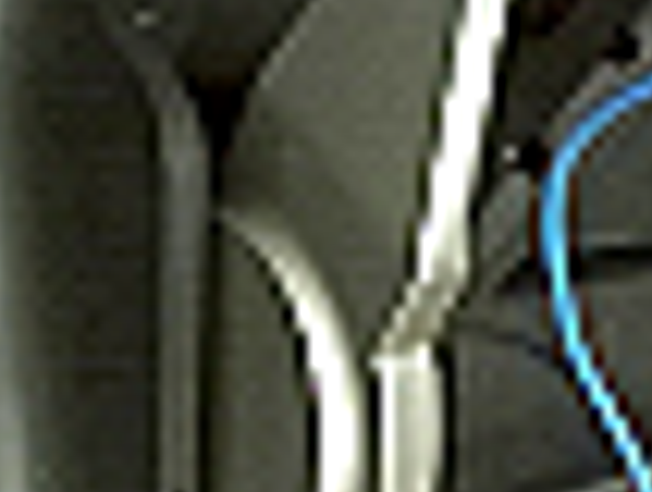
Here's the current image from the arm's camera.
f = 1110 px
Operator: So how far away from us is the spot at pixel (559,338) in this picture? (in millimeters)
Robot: 284
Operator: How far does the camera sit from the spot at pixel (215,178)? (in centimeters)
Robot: 28.7
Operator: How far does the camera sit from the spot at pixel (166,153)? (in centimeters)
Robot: 26.7
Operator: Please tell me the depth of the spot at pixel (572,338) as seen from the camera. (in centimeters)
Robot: 27.4
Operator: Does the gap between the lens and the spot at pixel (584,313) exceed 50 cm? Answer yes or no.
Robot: No
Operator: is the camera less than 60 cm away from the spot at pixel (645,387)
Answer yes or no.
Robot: Yes
